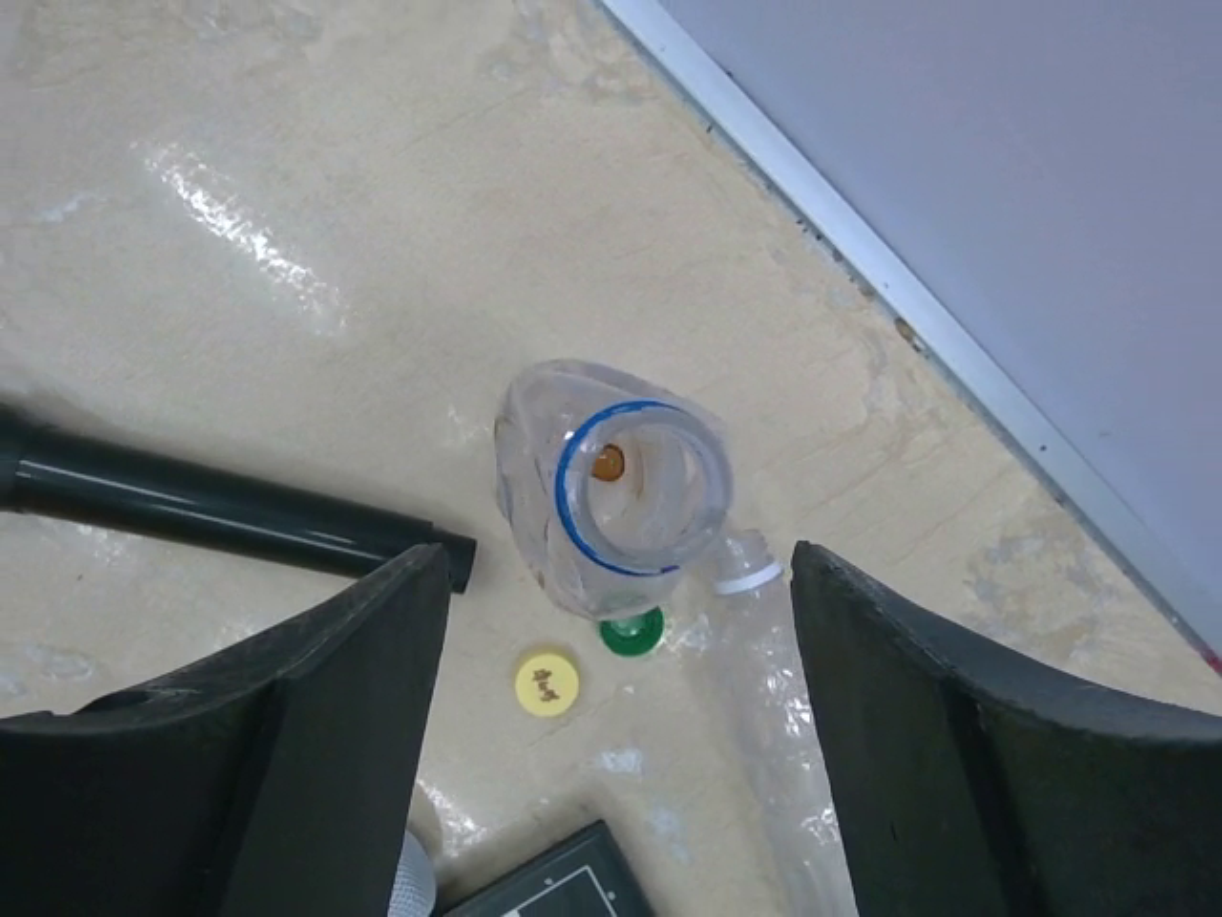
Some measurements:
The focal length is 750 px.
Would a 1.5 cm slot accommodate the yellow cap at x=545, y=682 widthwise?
no

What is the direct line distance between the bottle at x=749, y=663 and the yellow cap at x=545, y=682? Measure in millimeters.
97 mm

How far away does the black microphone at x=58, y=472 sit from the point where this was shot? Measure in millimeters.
280 mm

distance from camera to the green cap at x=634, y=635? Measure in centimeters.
34.8 cm

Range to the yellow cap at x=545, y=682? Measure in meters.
0.339 m

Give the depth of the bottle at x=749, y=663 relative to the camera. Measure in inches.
14.1 in

